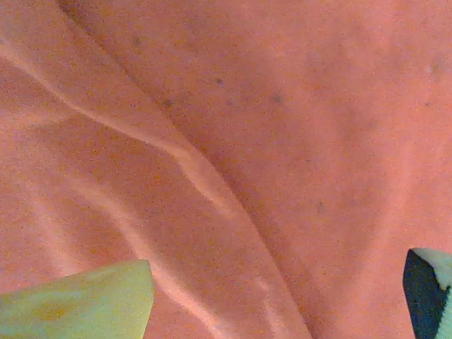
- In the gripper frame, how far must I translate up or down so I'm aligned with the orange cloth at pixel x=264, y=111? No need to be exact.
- Up: 3 centimeters.
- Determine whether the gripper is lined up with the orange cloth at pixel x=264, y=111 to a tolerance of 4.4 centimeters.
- yes
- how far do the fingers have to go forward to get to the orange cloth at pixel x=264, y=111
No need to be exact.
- 4 centimeters.
